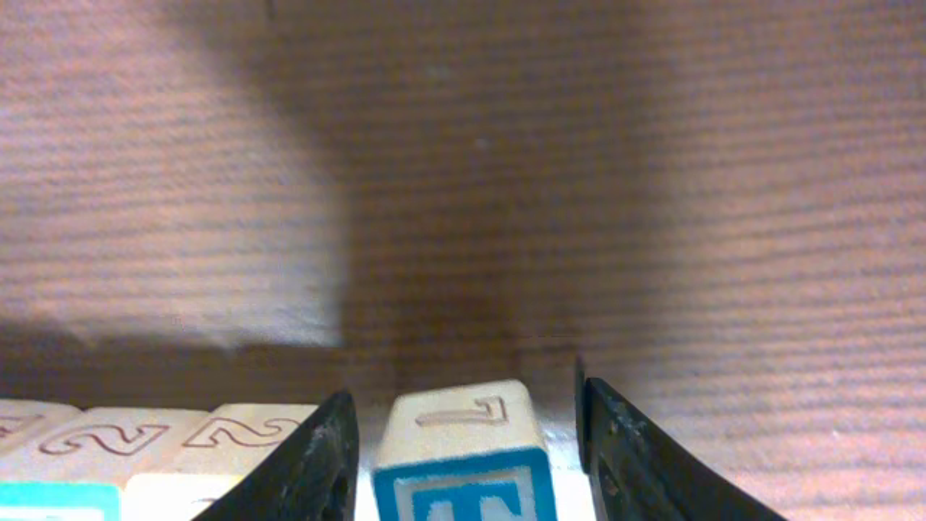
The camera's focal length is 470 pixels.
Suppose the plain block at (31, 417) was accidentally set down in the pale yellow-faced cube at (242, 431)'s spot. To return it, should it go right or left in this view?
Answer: left
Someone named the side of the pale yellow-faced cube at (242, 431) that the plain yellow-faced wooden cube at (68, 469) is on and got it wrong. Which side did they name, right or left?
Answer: right
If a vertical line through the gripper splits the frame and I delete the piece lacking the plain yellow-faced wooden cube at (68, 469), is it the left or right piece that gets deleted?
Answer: right
